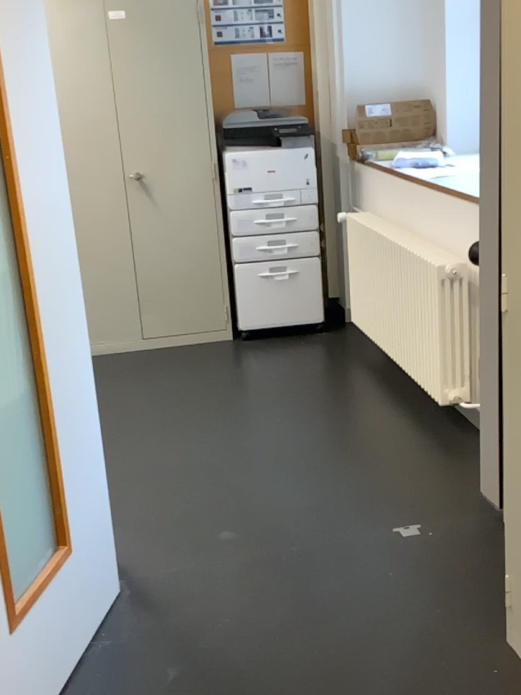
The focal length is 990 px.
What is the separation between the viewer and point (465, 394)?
11.7 ft

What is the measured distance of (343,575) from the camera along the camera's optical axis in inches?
118

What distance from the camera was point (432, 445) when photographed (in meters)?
3.96

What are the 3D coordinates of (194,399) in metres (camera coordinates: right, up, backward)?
(-0.31, -0.24, -4.70)

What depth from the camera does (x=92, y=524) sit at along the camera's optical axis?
2.74 metres

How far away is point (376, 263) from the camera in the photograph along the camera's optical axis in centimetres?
468

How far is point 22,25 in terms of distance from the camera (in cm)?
239

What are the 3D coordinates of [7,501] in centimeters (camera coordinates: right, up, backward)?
(-57, -35, -231)

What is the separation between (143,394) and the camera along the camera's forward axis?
4.78 m

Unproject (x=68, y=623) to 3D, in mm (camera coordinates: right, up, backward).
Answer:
(-496, -715, -2615)

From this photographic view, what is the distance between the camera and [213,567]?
3125 millimetres

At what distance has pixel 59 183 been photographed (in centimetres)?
266

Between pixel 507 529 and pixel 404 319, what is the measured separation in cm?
205
